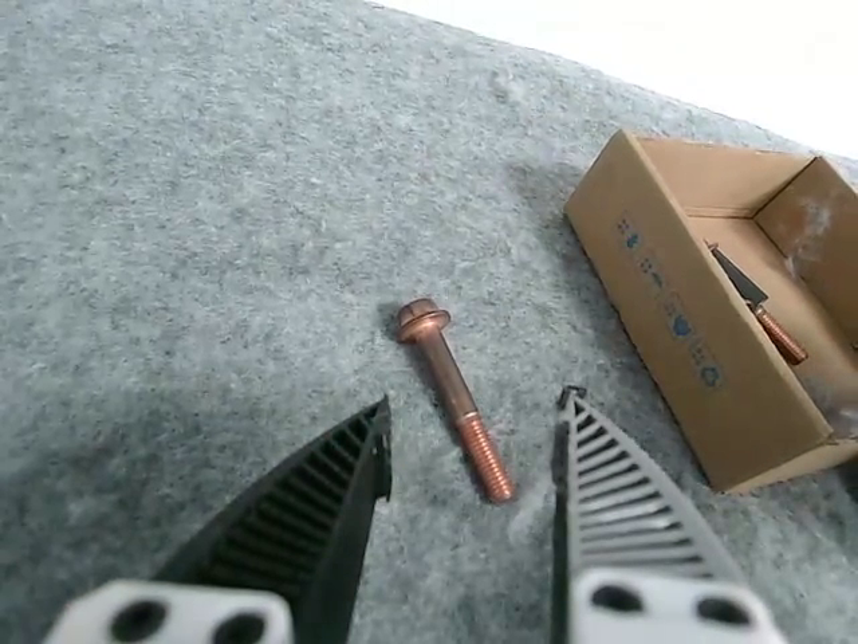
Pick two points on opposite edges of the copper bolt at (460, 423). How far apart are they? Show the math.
Physical size: about 7.7 cm
Edge pixels: (413, 300), (489, 500)
Apparent size = sqrt((489 - 413)^2 + (500 - 300)^2) = 214 px
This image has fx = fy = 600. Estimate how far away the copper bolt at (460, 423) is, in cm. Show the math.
Depth = focal length * physical size / apparent size = 600 * 7.7 / 214 = 21.6 cm
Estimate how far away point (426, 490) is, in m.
0.199
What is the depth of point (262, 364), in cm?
20.8
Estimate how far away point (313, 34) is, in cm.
36.0
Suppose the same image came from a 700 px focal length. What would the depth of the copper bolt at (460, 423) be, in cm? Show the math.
Depth = focal length * physical size / apparent size = 700 * 7.7 / 214 = 25.2 cm
